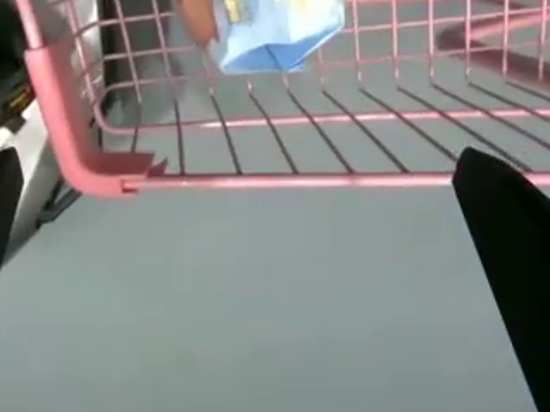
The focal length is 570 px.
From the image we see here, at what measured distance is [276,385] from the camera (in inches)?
47.56

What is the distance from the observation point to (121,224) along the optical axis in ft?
3.207

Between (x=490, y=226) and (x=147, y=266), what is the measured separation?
0.950m

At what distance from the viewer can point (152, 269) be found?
1.033 m

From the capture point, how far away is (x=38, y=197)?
814 mm

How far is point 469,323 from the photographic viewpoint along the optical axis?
113.7 cm

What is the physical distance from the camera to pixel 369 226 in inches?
39.69

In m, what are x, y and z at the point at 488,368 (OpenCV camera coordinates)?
(0.407, 0.318, 1.201)

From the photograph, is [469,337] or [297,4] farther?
[469,337]

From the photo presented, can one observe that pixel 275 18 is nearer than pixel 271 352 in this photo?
Yes

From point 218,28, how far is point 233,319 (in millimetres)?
891

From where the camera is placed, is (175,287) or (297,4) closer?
(297,4)

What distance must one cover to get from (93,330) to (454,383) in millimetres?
733

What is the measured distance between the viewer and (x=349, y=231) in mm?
1012

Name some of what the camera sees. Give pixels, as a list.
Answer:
- pink wire cart [93,152]

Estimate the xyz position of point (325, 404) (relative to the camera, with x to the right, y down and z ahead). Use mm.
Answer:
(95, 420, 1244)

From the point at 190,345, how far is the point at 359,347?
1.091 ft

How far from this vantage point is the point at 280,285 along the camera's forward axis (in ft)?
3.507
